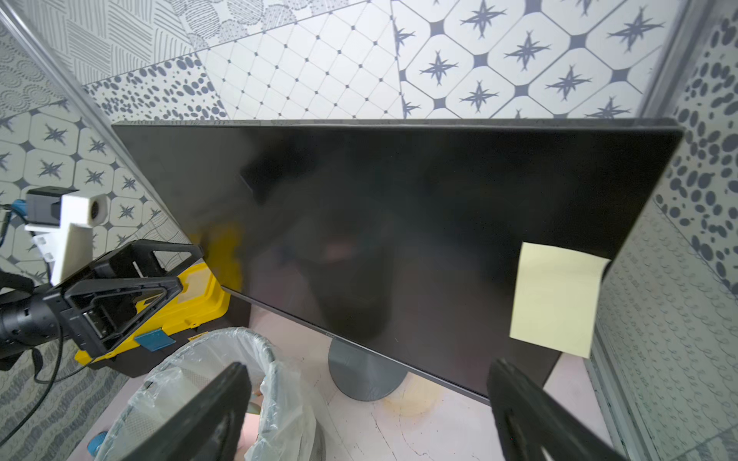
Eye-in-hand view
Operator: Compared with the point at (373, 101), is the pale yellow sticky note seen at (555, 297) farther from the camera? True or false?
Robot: False
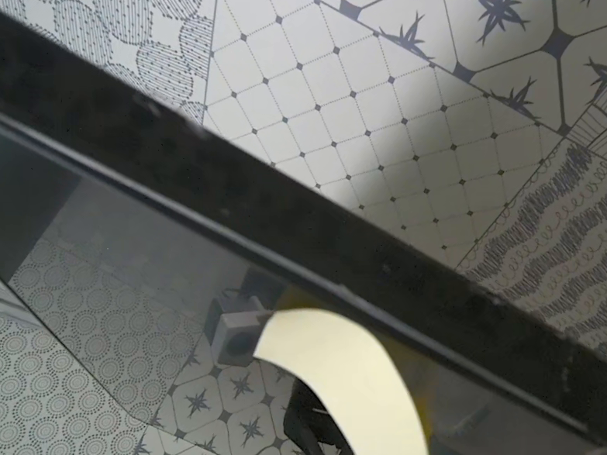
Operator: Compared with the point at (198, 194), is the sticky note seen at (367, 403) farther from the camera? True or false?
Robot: True
